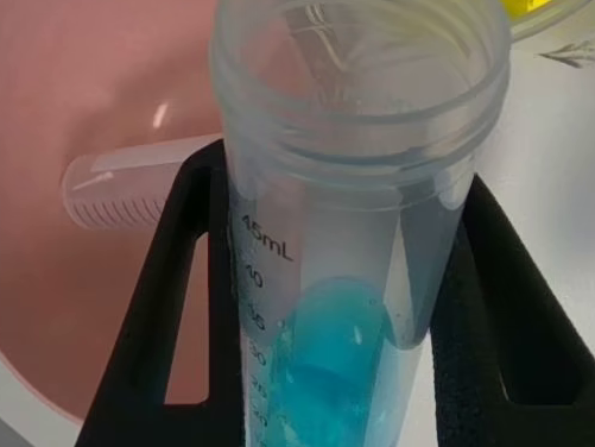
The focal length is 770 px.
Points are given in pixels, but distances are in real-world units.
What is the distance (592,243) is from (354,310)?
158 mm

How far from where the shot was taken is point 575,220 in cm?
23.9

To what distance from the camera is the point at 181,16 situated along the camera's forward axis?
25.2 centimetres

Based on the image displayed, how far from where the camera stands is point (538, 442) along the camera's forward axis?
0.075 metres

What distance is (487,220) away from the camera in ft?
0.345

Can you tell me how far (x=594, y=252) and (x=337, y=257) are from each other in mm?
165

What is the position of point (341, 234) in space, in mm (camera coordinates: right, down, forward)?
(5, 1, 94)

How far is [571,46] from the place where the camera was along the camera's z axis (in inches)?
8.87

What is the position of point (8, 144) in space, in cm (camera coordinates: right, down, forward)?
(-10.3, -2.8, 26.8)

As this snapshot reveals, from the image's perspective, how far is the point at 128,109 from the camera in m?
0.286

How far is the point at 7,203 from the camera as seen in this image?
0.885 feet

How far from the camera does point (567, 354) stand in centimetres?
8.5

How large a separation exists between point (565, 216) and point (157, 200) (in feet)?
0.418

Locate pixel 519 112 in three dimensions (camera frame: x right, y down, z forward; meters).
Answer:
(0.069, -0.035, 0.241)

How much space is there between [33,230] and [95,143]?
40mm

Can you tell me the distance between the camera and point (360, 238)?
9.4cm

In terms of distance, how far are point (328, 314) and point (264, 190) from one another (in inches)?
0.79
